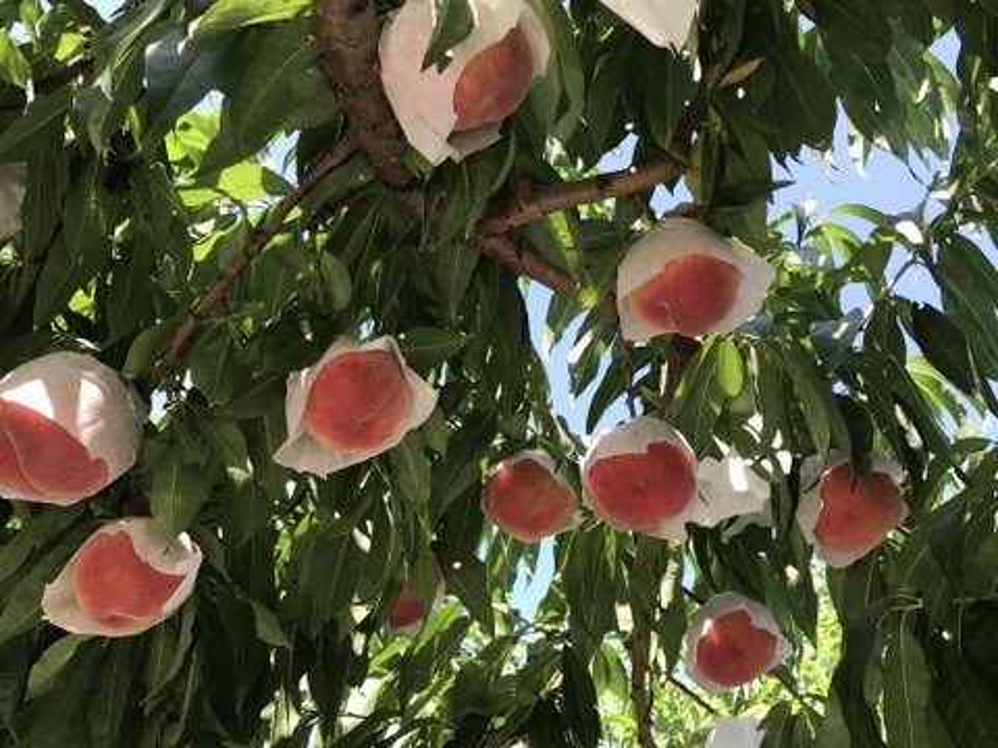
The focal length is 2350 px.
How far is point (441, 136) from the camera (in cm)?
148.4
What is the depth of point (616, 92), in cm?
169.1
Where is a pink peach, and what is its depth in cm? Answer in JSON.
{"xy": [358, 402], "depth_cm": 157.8}
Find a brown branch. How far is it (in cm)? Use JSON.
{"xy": [246, 260], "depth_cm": 162.8}
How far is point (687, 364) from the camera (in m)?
1.831
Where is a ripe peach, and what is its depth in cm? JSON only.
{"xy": [689, 281], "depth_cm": 165.2}
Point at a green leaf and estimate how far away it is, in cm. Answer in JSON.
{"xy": [181, 75], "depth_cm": 147.9}
